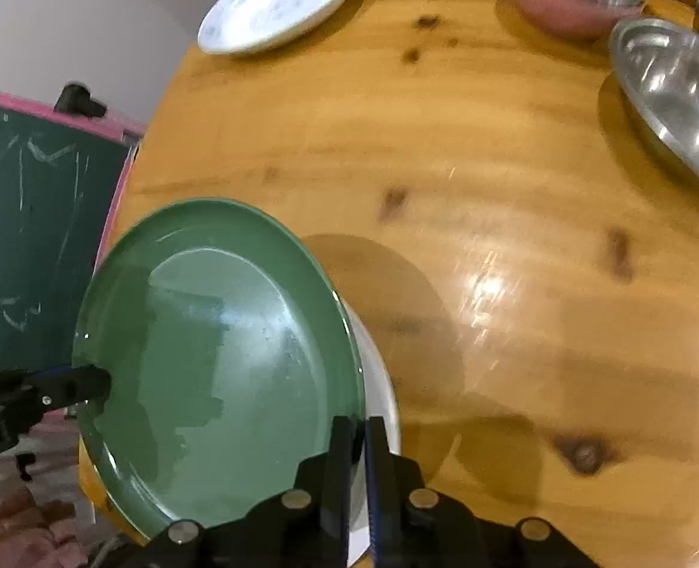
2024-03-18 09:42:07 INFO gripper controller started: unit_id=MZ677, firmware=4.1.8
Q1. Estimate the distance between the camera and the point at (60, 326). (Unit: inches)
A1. Approximately 18.3 in.

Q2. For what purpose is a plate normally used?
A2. Serving food

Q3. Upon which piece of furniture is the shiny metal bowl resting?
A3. Table

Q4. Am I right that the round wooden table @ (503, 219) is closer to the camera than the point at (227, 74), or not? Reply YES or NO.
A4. YES.

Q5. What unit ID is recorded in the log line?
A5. MZ677

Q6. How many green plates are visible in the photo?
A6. One green plate

